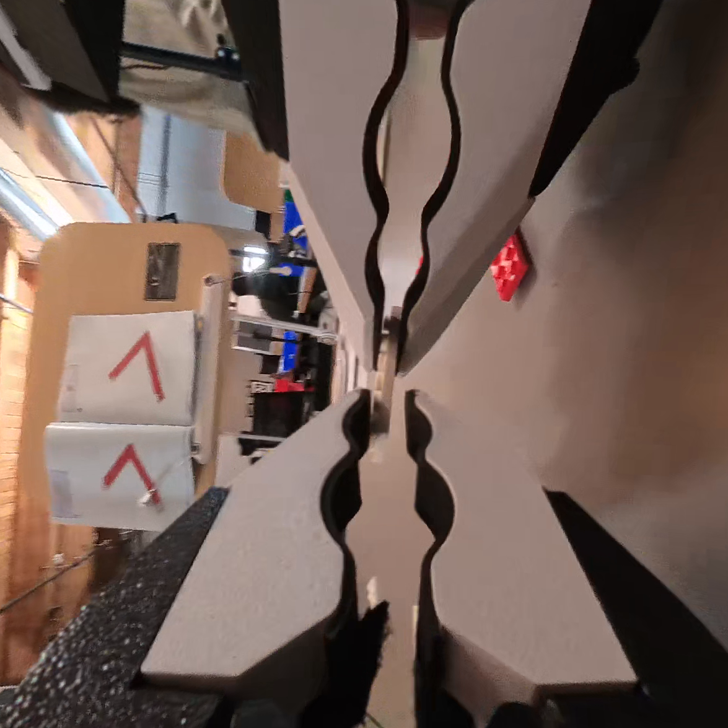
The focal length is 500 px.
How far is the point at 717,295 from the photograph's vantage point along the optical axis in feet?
0.34

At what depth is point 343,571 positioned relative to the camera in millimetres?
73

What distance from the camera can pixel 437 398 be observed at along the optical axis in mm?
274

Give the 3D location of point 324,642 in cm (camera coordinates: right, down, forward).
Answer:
(-0.5, 3.9, 6.4)

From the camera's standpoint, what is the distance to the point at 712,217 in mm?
109

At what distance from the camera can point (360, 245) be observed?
0.14 meters

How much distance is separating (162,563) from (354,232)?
9.2cm

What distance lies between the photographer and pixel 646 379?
119 millimetres

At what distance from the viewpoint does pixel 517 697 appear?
57mm

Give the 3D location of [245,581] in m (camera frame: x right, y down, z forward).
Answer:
(-0.018, 0.034, 0.073)

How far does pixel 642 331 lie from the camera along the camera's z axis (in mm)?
124

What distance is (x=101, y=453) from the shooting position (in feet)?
1.83

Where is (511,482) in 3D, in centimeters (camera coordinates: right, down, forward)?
(2.9, 2.4, 9.4)
